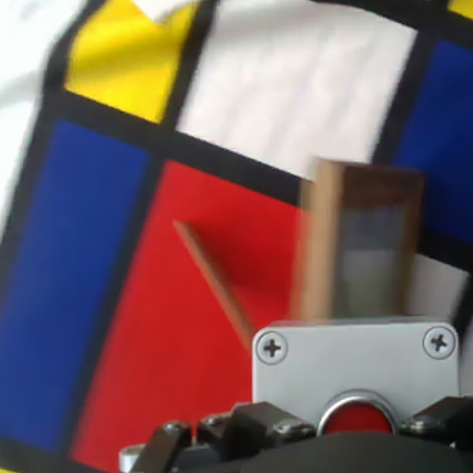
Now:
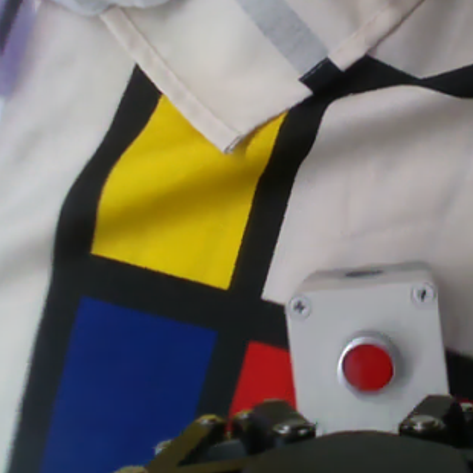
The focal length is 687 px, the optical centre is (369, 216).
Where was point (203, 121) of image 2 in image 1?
[140, 3]
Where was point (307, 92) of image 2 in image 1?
out of view
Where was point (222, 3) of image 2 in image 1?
out of view
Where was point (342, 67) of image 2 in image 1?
out of view
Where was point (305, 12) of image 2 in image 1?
out of view
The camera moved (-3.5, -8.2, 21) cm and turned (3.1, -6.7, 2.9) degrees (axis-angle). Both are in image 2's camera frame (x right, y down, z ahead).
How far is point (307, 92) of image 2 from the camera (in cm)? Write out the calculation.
In image 1: out of view, so can't triangulate
Depth by eye ≈ 38.6 cm
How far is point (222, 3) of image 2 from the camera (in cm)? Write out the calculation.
In image 1: out of view, so can't triangulate
Depth by eye ≈ 38.7 cm
